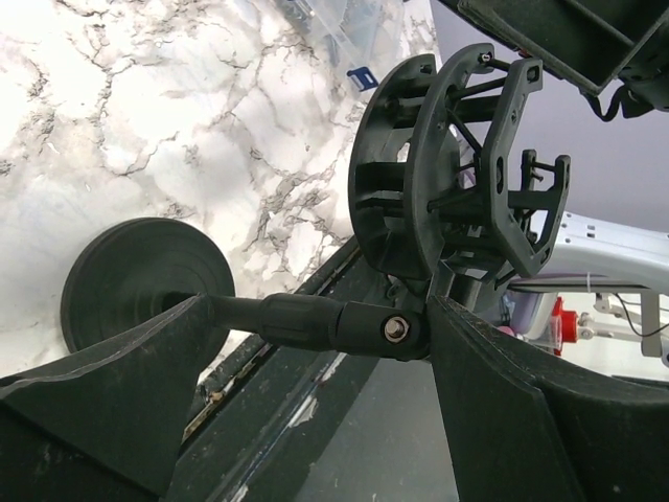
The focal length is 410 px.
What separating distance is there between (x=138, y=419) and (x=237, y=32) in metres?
0.314

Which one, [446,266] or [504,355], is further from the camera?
[446,266]

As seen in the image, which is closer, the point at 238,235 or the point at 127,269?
the point at 127,269

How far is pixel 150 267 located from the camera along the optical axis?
245 mm

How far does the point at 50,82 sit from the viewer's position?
0.216 meters

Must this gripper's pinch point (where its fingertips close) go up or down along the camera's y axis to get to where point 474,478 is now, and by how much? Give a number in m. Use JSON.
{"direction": "down", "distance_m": 0.036}

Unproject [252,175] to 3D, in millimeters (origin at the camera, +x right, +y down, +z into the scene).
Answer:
(-69, -66, 332)

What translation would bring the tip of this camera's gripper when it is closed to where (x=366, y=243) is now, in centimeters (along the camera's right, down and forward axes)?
(1.8, -2.4, 0.9)

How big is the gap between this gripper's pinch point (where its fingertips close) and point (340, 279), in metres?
0.283

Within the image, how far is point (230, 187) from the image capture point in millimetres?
314

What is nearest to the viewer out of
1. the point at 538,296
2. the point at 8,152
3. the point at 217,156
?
the point at 8,152

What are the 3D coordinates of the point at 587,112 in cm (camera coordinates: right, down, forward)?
(40.3, -23.0, 65.0)

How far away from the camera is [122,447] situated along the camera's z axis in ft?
0.287

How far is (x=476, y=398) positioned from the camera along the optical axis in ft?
0.324

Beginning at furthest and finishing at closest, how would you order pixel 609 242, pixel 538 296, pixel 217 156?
pixel 538 296, pixel 609 242, pixel 217 156

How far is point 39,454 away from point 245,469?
290 mm

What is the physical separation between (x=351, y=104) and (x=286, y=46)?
0.350ft

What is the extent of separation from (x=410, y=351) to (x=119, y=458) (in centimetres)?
9.4

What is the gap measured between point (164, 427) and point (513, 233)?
12.6 cm

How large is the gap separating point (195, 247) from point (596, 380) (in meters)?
0.246

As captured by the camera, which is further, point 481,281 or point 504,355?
point 481,281

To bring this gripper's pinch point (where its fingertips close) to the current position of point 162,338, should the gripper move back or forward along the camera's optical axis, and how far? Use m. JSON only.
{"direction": "back", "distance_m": 0.042}

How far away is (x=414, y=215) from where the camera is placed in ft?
0.438

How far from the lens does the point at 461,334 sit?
4.26 inches

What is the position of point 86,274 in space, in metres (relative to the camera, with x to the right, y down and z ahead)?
(-0.136, 0.010, 0.219)

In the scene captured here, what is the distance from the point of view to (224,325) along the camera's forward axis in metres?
0.214

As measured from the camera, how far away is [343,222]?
435mm
